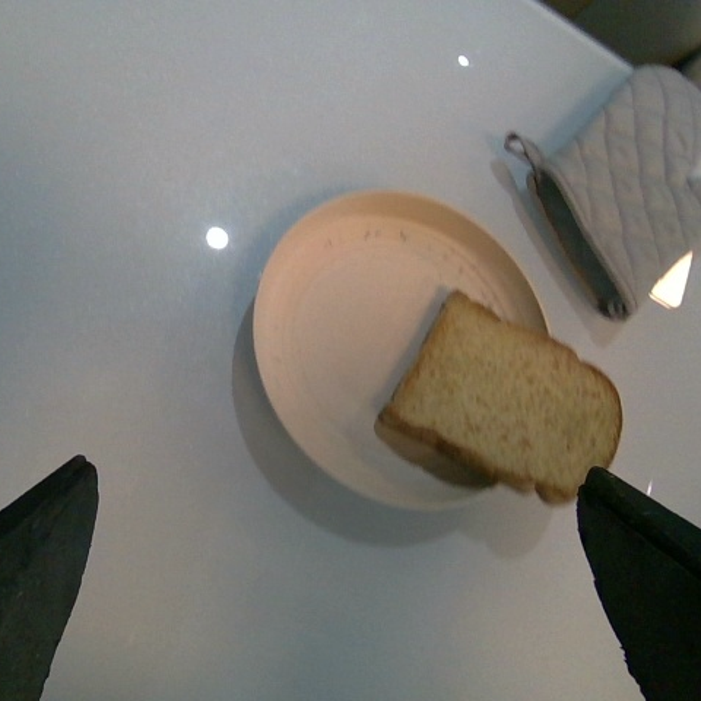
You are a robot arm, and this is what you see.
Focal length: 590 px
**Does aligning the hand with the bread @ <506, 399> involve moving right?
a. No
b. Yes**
b

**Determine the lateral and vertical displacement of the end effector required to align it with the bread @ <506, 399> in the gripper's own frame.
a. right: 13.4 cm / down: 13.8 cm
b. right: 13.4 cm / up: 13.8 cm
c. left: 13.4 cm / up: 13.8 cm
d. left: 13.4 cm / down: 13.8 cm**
a

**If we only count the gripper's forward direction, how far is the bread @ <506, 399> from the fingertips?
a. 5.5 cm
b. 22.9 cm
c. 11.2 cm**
b

